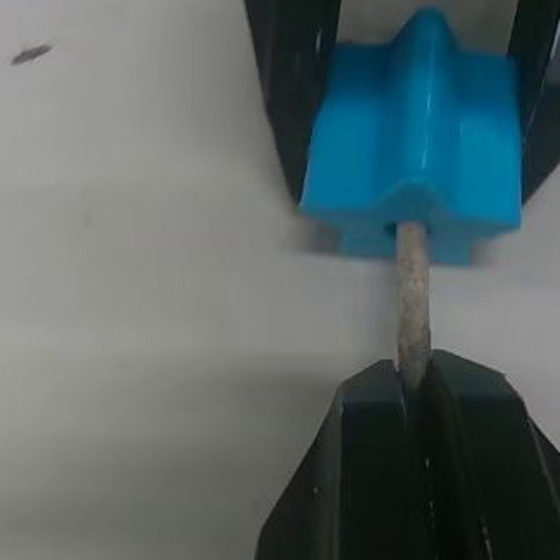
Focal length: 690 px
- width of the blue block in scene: 31 mm
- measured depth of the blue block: 97 mm
